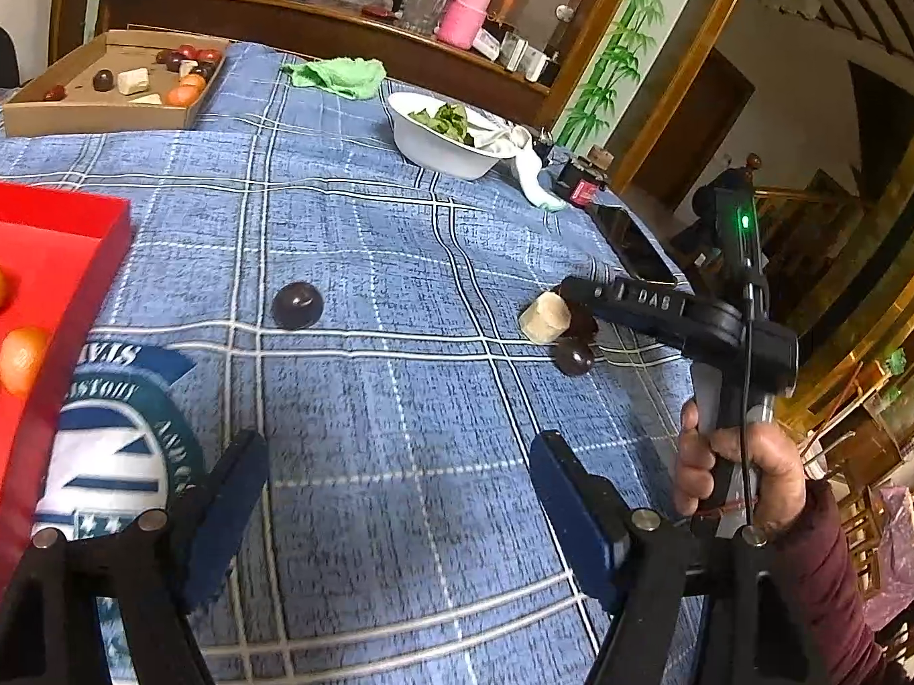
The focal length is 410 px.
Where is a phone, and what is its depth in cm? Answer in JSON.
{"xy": [640, 258], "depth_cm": 45.4}
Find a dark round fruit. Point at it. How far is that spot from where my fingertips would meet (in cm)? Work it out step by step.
Where the fingertips would meet: pixel (398, 432), depth ≈ 13.1 cm
Dark round fruit: pixel (298, 303), depth ≈ 21.1 cm
Ahead = object depth - fingertip depth = 21.1 - 13.1 = 8.0 cm
Right of the fingertips ≈ -5.2 cm
Down from the fingertips ≈ -4.6 cm
Straight-line distance = √(ahead² + right² + down²) = √(8.0² + (-5.2)² + (-4.6)²) = 10.6 cm
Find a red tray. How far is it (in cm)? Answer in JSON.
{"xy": [59, 246], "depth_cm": 18.8}
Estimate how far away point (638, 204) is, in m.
3.478
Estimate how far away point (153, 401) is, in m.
0.162
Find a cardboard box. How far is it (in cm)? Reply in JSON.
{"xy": [89, 110], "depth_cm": 24.4}
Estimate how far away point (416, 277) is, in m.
0.288
